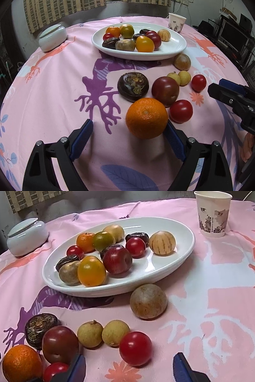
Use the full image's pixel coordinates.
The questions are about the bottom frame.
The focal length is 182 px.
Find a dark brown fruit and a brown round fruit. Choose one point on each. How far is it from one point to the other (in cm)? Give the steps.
Dark brown fruit: pixel (40, 329), depth ≈ 18.6 cm
Brown round fruit: pixel (148, 301), depth ≈ 18.5 cm
Difference in the image plane ≈ 12.2 cm
Depth difference = 18.6 − 18.5 = 0.1 cm
Distance = √(difference in the image plane² + depth difference²) = √(12.2² + 0.1²) = 12.2 cm
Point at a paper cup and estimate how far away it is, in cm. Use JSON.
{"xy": [213, 212], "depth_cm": 25.9}
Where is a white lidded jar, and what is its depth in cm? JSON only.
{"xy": [28, 237], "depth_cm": 42.4}
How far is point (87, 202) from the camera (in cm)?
97.8
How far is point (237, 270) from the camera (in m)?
0.21
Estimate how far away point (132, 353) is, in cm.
14.7
